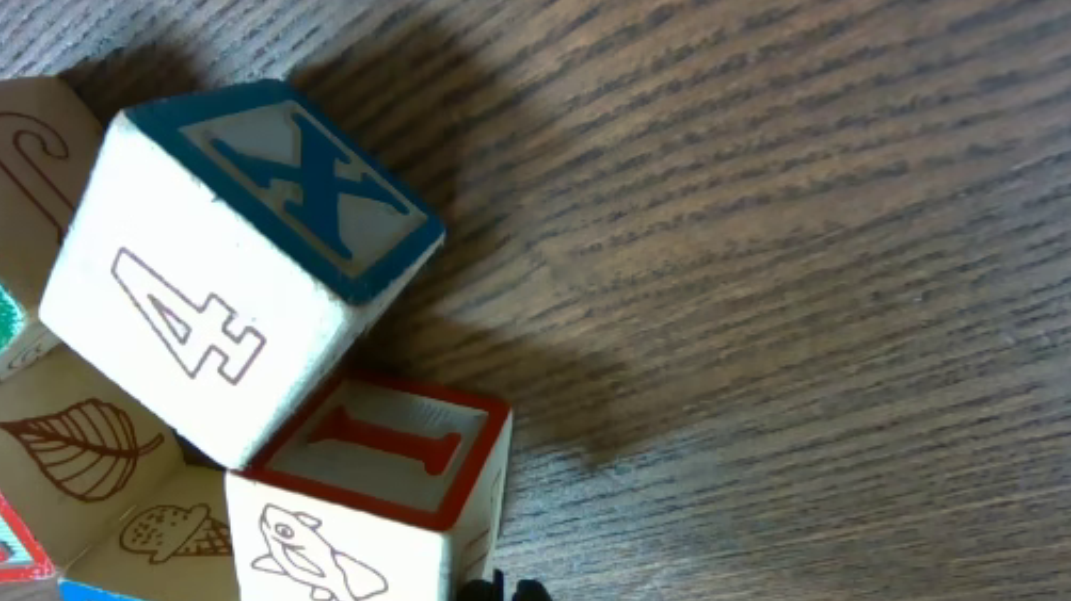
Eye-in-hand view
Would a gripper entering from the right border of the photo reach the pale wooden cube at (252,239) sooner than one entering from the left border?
no
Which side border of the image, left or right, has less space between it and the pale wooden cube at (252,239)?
left
